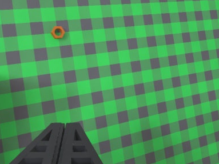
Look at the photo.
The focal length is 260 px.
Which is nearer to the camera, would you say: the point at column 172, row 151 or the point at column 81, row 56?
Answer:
the point at column 81, row 56
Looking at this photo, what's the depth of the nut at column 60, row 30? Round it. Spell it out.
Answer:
nine inches
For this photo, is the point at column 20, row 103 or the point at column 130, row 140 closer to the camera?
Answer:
the point at column 20, row 103
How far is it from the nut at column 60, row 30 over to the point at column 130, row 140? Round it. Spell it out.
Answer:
five inches
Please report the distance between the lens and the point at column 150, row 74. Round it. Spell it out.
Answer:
ten inches
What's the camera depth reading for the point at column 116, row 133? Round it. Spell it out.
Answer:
ten inches
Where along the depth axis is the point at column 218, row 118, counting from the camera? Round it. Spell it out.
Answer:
twelve inches
